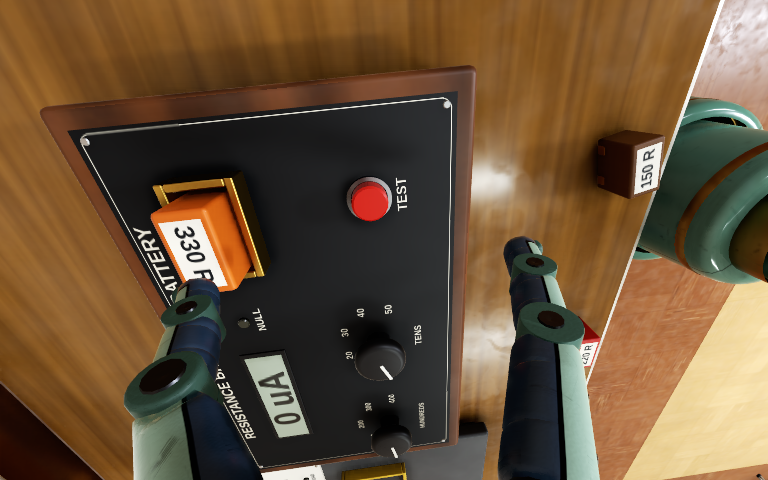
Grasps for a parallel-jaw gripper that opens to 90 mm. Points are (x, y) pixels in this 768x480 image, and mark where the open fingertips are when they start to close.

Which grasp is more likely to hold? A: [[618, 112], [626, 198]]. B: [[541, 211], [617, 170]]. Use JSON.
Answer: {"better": "A", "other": "finger_hits_object"}

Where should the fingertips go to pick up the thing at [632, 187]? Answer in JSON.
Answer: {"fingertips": [[612, 208], [623, 105]]}

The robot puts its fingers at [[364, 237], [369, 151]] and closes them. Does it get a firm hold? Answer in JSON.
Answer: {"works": true}

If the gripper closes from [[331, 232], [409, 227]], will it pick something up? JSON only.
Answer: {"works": false, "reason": "slips"}

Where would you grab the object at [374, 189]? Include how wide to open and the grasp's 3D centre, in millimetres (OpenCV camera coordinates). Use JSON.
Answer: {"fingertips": [[329, 202], [408, 193]], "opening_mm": 40, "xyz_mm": [-8, -21, 146]}

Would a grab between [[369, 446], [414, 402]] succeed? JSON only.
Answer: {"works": true}

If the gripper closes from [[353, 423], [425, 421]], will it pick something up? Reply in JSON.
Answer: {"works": true}

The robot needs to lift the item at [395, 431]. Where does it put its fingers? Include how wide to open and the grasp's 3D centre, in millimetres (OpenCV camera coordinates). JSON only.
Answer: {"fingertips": [[356, 429], [422, 420]], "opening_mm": 53, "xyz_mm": [5, 147, 229]}

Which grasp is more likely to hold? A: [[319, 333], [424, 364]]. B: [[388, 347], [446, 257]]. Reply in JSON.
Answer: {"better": "A", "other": "finger_hits_object"}

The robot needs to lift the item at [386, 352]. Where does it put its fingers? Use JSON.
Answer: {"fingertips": [[337, 348], [418, 339]]}

